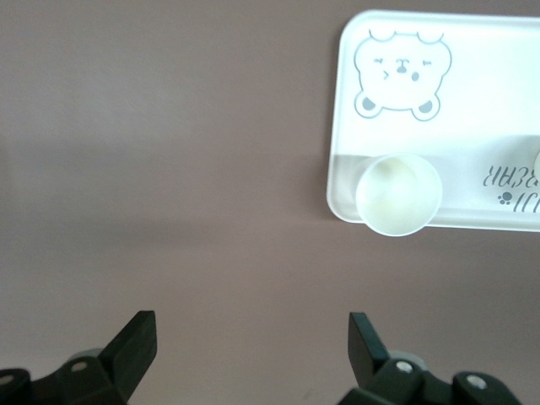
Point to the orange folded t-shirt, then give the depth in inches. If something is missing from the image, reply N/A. N/A
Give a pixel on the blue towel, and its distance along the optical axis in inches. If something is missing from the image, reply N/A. N/A
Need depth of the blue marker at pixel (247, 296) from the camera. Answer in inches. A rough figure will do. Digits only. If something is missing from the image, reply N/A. N/A
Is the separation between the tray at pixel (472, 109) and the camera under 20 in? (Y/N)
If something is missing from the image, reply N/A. Y
